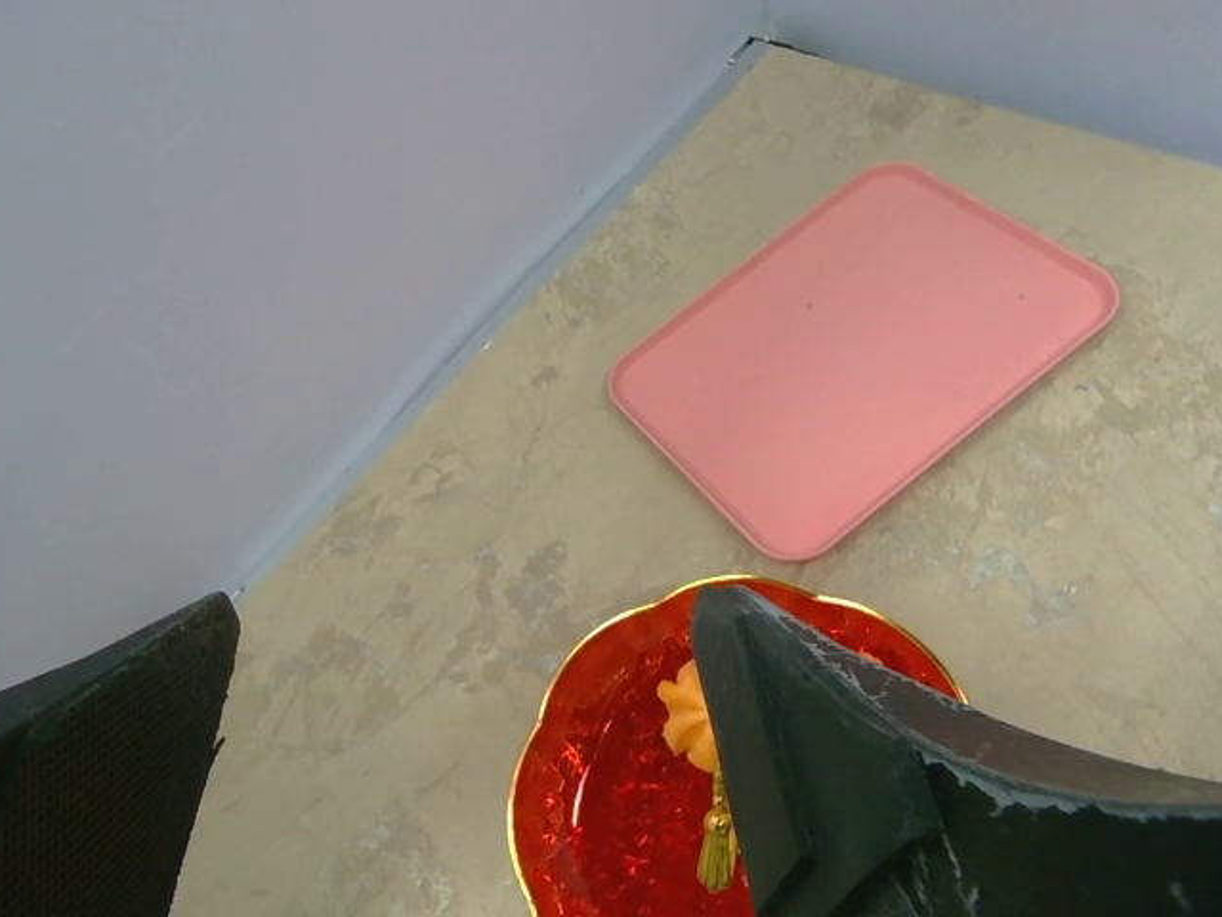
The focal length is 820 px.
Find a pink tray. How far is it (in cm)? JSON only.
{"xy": [900, 314], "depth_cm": 59.8}
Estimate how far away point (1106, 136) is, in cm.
61.6
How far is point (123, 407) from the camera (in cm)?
56.1
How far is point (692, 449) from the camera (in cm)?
60.0
